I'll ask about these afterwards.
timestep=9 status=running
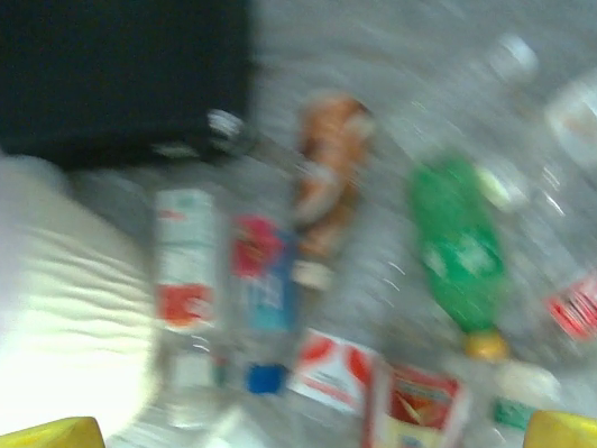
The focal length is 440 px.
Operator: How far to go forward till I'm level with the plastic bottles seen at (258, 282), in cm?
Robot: 25.0 cm
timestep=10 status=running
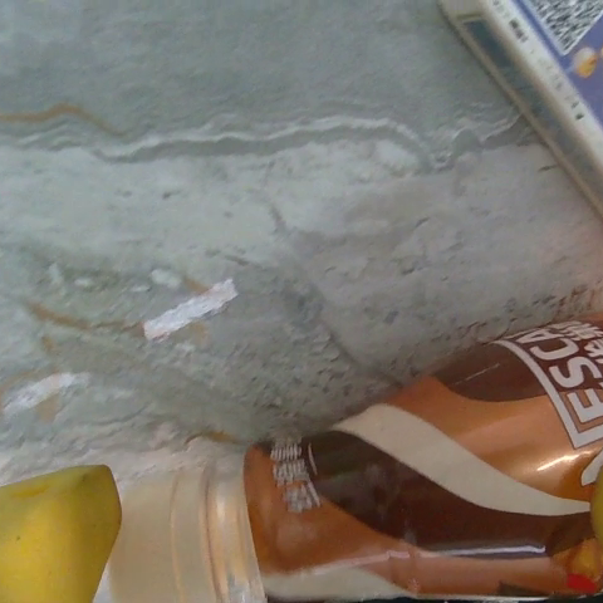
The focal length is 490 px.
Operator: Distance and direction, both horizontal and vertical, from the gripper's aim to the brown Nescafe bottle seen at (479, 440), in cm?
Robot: right: 2.3 cm, up: 0.8 cm
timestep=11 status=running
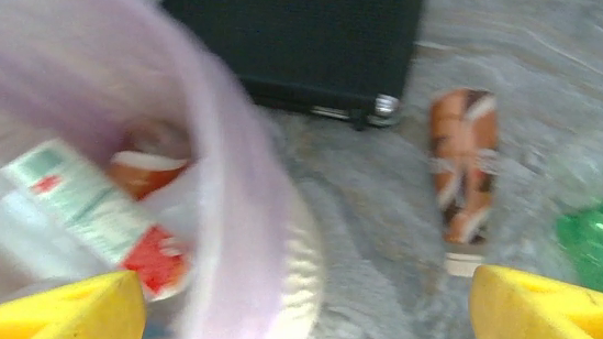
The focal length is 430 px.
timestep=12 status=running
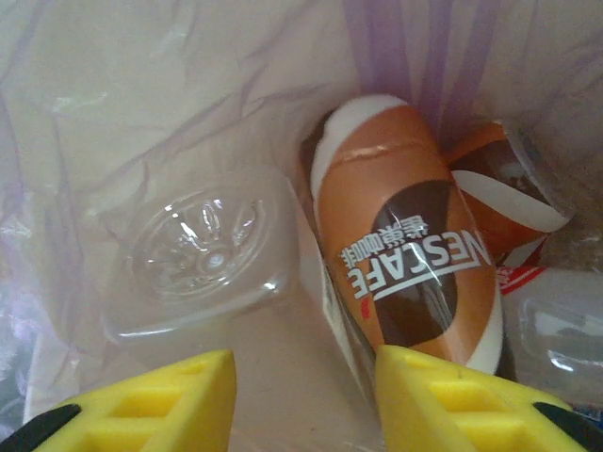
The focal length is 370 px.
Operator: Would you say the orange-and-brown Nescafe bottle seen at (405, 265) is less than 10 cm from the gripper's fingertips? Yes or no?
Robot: yes
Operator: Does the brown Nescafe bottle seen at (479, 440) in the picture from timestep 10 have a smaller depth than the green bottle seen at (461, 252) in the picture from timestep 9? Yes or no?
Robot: yes
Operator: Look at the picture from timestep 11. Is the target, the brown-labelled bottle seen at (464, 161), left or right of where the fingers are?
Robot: right
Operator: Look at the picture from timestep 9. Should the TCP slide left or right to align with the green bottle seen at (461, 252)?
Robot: right
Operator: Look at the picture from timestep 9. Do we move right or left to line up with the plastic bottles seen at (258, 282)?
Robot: left
